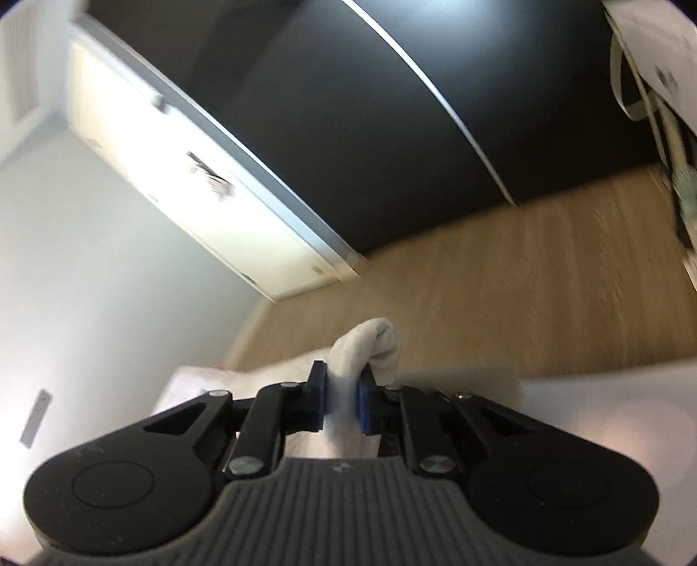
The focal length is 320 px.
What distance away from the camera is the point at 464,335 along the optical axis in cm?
94.5

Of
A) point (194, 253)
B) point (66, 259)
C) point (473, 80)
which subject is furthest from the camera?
point (194, 253)

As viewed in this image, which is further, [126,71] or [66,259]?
[66,259]

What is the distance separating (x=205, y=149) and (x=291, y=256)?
770mm

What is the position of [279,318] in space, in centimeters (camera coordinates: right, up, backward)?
(-41.2, -16.9, -210.3)

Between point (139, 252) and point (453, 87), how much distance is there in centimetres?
200.3

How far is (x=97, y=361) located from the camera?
1553mm

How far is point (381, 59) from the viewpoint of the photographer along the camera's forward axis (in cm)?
81.9

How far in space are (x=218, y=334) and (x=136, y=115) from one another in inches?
59.01

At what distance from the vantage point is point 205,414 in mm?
75

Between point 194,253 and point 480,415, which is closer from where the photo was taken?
point 480,415

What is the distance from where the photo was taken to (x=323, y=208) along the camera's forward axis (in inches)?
58.32

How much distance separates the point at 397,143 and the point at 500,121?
38.1cm

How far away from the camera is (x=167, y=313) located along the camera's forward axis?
1910 mm

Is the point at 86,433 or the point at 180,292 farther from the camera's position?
the point at 180,292

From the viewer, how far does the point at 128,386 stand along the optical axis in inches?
64.78

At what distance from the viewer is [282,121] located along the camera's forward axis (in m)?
1.153

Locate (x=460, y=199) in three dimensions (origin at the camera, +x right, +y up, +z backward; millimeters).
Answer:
(457, 358, -1163)

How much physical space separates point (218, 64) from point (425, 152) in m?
0.889

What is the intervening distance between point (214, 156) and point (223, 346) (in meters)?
1.279

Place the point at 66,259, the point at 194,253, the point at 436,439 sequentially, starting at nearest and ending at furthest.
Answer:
the point at 436,439
the point at 66,259
the point at 194,253

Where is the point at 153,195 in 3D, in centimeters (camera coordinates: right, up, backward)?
(-126.3, 65.0, -184.4)

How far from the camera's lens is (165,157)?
1.489 meters
